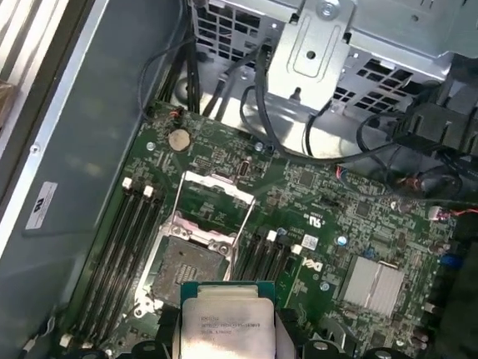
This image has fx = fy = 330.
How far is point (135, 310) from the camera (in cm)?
29.9
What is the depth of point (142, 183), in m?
0.31
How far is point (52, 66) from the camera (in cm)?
16.2
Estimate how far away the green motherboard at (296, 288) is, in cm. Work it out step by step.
True size ≈ 29.9 cm
Endpoints: (105, 215), (413, 333)
Size in pixels = √((413 − 105)² + (333 − 215)²) = 330 px
Distance = focal length × true size / size in pixels = 330 × 29.9 / 330 = 29.9 cm
